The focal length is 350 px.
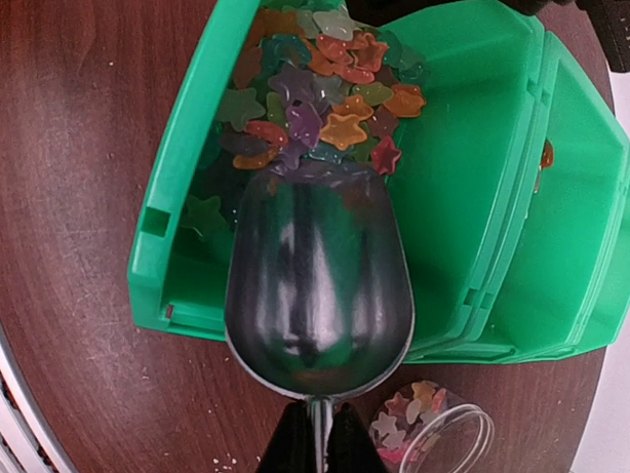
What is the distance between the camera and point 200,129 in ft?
0.263

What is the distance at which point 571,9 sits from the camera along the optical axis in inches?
11.63

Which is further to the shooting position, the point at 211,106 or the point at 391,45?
the point at 391,45

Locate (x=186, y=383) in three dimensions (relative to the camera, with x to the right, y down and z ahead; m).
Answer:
(-0.080, 0.091, 0.193)

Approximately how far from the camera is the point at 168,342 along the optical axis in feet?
0.612

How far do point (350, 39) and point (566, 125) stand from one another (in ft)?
0.502

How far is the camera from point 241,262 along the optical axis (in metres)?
0.102

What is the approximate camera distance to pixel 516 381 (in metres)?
0.319

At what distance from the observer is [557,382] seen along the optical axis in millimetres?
366

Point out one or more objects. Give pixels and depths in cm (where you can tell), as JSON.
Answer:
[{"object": "small clear plastic jar", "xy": [449, 438]}, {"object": "shiny metal scoop", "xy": [317, 284], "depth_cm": 9.5}, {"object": "dark brown wooden table", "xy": [64, 193], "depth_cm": 15.5}, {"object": "green plastic bin", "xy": [176, 171], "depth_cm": 8.0}]

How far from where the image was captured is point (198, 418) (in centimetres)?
19.8

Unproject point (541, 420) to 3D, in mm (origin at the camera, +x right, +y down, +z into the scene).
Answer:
(316, 259, 369)

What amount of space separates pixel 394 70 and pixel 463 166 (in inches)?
2.55

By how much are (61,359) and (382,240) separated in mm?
197

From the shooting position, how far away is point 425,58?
0.547ft

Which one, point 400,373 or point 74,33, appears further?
point 400,373

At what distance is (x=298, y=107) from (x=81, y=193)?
124 mm
